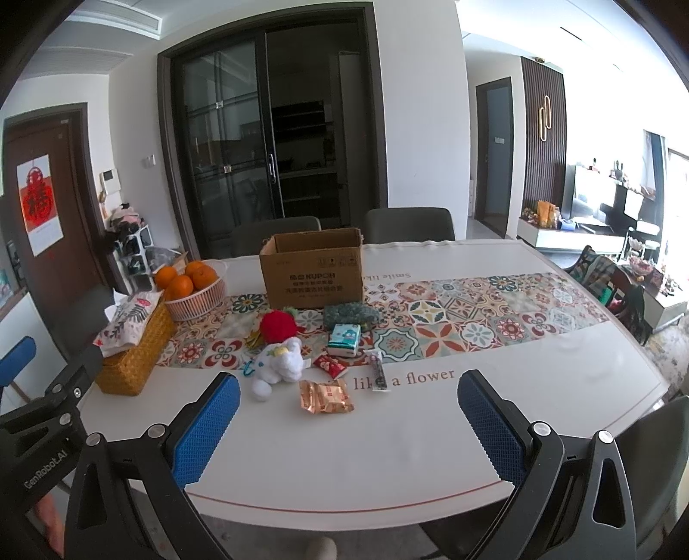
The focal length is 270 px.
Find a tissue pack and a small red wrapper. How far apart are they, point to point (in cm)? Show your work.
Tissue pack: pixel (343, 340), depth ≈ 50.3 cm
Small red wrapper: pixel (330, 366), depth ≈ 46.3 cm
Gap in the image plane ≈ 4.6 cm
Depth gap = 50.3 - 46.3 = 4.0 cm
Total distance = √(gap in the image plane² + depth gap²) = √(4.6² + 4.0²) = 6.1 cm
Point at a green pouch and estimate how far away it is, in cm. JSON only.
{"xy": [351, 314], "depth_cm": 57.3}
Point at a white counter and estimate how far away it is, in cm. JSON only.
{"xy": [388, 457], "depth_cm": 32.4}
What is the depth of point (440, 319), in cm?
57.6
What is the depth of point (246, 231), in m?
0.975
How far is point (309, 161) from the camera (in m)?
3.363
